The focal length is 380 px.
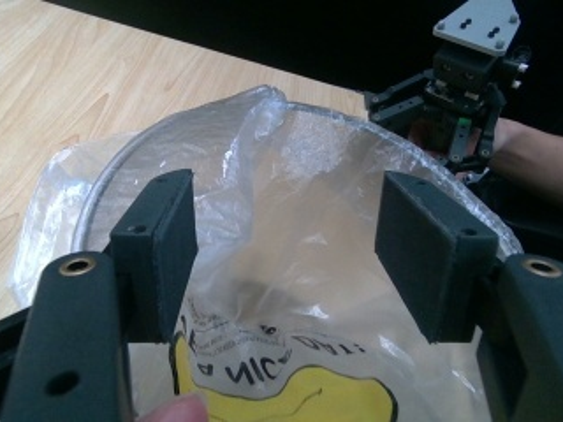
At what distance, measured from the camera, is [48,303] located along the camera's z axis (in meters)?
0.06

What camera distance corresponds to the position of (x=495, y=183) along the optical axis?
510 mm

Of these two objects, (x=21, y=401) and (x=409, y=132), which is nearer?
(x=21, y=401)

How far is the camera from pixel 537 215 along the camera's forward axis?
47.3 centimetres

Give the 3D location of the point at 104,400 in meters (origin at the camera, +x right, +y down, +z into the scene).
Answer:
(-0.022, 0.024, 0.047)

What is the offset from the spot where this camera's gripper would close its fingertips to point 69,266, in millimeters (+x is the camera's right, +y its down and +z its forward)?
(-42, 16, -34)

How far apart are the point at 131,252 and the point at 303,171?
12.7 centimetres

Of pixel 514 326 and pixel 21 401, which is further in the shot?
pixel 514 326

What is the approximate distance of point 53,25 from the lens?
448mm

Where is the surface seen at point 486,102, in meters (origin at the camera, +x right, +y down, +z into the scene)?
(0.159, -0.084, 0.302)

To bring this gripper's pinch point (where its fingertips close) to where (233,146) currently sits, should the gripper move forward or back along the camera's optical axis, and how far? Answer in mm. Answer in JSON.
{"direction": "forward", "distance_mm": 67}

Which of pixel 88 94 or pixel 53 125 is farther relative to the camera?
pixel 88 94

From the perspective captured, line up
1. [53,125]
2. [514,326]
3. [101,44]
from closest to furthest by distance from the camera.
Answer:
[514,326] < [53,125] < [101,44]

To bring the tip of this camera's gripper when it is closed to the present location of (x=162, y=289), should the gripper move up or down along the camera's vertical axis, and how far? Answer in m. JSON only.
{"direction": "down", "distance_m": 0.021}

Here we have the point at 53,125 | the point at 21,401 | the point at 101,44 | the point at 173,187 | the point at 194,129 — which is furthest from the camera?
the point at 101,44

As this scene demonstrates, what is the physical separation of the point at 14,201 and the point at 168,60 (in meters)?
0.26

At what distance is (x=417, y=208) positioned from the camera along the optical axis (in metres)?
0.09

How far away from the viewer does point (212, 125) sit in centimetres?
16.7

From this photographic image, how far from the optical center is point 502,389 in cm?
6.9

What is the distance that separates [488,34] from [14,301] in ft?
1.21

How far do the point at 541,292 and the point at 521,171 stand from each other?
430mm

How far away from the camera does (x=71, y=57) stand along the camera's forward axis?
418 millimetres

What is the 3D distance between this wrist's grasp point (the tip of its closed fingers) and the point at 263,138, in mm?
80

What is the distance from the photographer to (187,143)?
162 millimetres

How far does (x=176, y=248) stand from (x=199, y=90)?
15.25 inches

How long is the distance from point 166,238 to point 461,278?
63 millimetres

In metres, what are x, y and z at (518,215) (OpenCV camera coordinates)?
(0.287, 0.005, 0.474)
